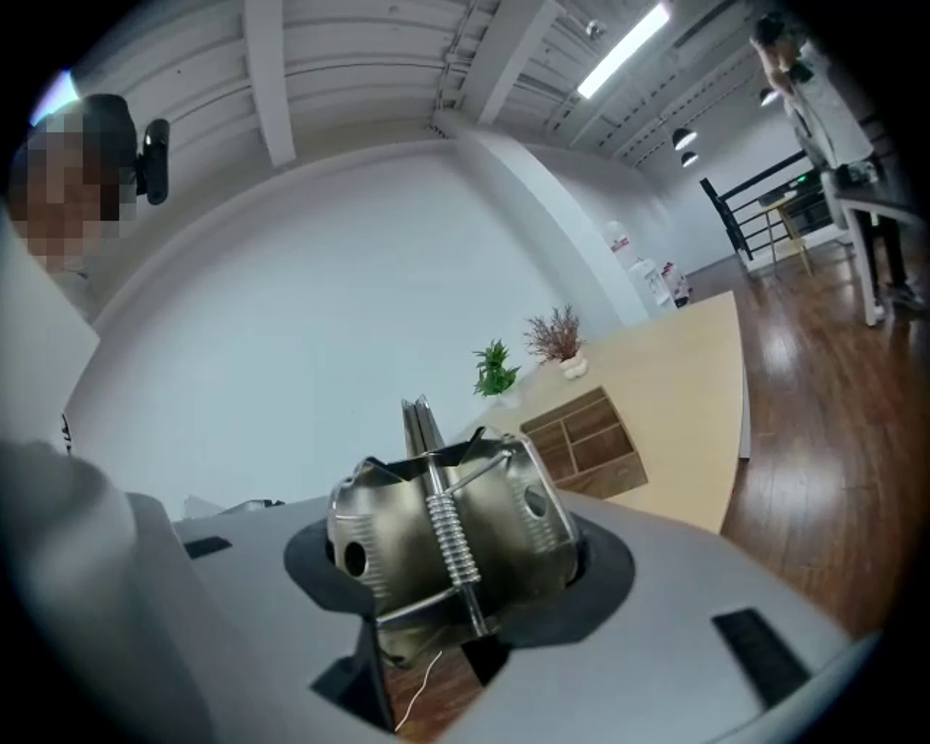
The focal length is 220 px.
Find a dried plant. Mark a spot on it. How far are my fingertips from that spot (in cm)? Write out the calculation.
Where the fingertips would meet: pixel (448, 477), depth ≈ 10.7 cm
Dried plant: pixel (550, 339), depth ≈ 75.8 cm
Forward = object depth − fingertip depth = 75.8 − 10.7 = 65.1 cm
Right of the fingertips ≈ 32.7 cm
Down from the fingertips ≈ -18.0 cm
Straight-line distance = √(forward² + right² + down²) = √(65.1² + 32.7² + (-18.0)²) = 75.0 cm
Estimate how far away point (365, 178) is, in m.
1.105
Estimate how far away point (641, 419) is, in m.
0.379
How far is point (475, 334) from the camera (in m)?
1.187
